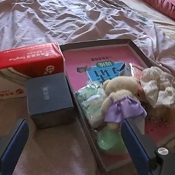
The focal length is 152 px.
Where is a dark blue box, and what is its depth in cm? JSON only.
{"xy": [50, 99], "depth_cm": 24.3}
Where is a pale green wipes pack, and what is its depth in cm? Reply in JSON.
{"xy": [91, 103], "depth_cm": 25.2}
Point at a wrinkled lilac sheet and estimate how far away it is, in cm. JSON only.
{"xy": [40, 14], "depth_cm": 54.5}
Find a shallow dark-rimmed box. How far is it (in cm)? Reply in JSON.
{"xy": [97, 43], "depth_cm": 40.3}
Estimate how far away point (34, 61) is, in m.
0.265
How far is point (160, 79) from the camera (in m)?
0.276
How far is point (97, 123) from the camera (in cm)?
23.0
